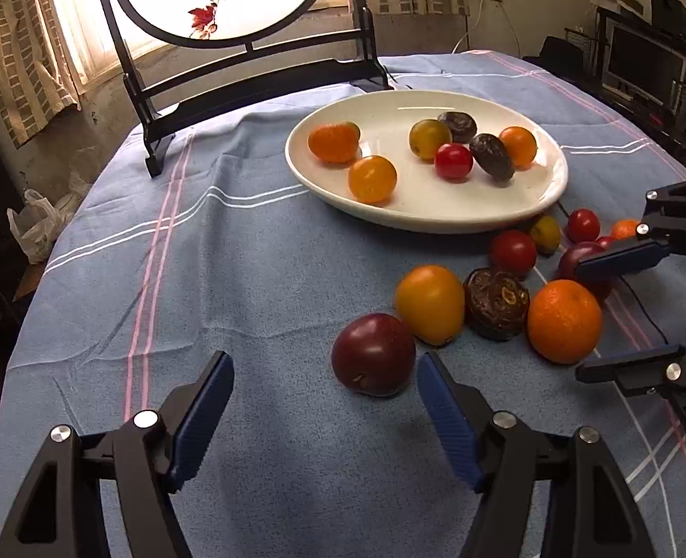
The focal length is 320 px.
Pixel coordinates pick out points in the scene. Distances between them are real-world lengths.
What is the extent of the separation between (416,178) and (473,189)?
49mm

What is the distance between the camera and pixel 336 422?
139 millimetres

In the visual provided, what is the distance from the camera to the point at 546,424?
4.79 inches

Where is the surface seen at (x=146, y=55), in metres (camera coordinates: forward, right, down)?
(0.722, -0.657, -0.768)

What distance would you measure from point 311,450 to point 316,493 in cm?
2.1

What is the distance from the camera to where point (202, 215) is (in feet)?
0.76

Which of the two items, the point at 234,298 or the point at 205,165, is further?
the point at 205,165

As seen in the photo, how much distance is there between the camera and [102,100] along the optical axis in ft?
2.54

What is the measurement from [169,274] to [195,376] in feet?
0.31

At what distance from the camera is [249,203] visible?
26.6cm

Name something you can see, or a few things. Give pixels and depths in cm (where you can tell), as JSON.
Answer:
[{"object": "dark red plum", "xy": [373, 354], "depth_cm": 13.0}, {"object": "large orange", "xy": [564, 320], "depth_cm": 12.5}, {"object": "wrinkled brown passion fruit", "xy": [497, 304], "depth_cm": 15.1}, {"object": "yellow-orange fruit", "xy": [430, 305], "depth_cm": 14.7}, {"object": "white plate", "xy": [525, 206]}]

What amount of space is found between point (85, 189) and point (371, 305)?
121.3cm

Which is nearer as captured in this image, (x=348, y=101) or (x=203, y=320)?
(x=203, y=320)

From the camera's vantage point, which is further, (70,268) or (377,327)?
(70,268)

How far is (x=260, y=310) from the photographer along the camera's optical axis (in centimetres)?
18.6

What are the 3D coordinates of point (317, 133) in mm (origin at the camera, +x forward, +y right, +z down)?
(251, -21, -124)

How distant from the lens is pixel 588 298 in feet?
0.42

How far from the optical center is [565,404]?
4.91 inches
